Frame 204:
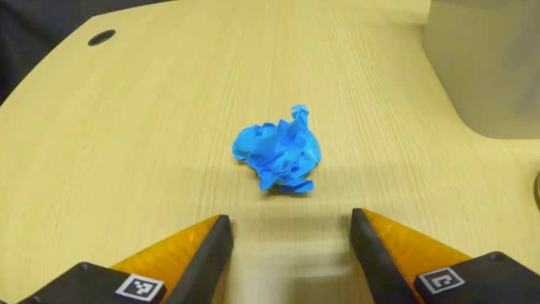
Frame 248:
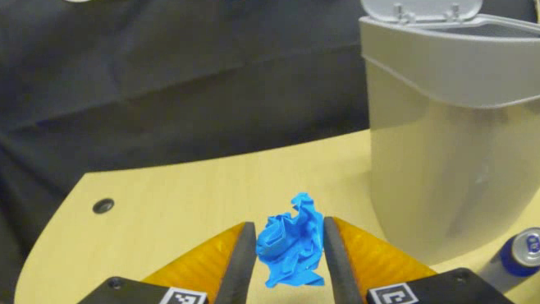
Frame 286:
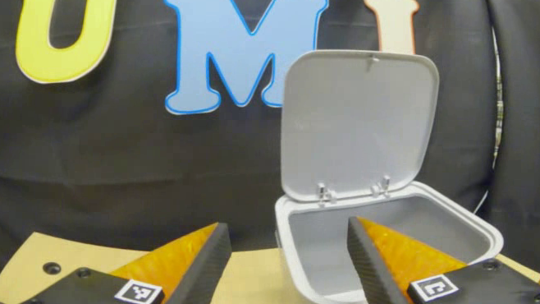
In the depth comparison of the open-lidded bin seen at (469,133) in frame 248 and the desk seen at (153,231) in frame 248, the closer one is the open-lidded bin.
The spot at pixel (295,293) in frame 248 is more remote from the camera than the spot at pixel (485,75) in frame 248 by 16.2 centimeters.
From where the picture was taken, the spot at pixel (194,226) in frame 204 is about 14.3 centimeters away.
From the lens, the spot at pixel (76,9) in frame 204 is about 46.6 centimeters away.
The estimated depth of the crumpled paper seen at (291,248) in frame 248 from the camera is 13.8 centimeters.
